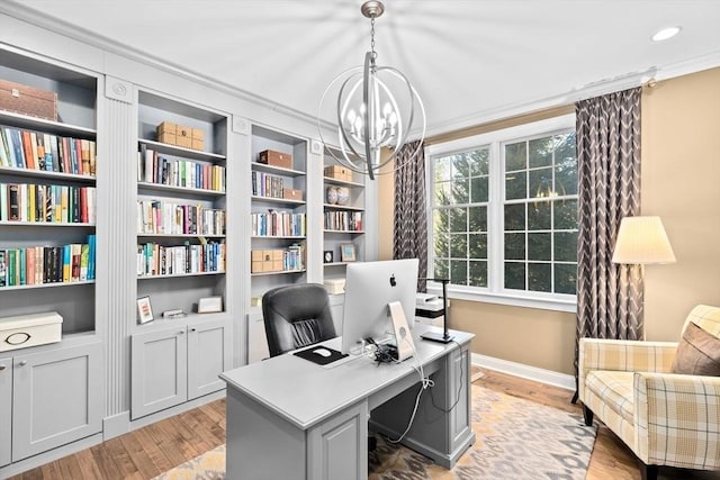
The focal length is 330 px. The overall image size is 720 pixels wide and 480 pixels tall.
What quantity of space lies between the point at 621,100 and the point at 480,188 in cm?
141

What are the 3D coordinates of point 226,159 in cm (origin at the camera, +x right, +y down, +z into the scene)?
(-122, -74, 305)

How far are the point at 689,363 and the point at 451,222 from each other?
2446 millimetres

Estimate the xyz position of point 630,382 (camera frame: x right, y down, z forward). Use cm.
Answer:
(174, 92, 215)

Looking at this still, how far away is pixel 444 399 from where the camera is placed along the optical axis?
1974 millimetres

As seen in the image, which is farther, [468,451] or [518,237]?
[518,237]

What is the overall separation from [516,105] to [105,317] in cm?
395

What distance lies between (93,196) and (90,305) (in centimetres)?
83

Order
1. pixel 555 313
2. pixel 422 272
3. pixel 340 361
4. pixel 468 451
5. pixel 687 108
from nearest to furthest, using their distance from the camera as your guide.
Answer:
pixel 340 361, pixel 468 451, pixel 687 108, pixel 555 313, pixel 422 272

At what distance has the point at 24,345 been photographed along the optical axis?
1988 millimetres

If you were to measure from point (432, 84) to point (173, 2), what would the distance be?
1989 millimetres

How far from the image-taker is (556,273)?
3.30m

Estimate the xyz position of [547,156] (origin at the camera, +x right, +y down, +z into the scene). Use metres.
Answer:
(1.89, -0.84, 3.36)

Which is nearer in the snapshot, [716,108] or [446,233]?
[716,108]

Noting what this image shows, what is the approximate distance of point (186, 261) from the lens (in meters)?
2.82

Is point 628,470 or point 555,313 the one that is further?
point 555,313

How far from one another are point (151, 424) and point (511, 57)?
3.85 m

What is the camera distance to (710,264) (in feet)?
8.08

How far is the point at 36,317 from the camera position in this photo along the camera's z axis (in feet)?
6.97

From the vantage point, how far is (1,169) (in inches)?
78.2

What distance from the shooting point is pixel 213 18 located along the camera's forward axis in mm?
2064

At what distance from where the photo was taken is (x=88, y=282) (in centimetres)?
232

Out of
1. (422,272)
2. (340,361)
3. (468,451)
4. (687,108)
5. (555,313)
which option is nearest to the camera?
(340,361)
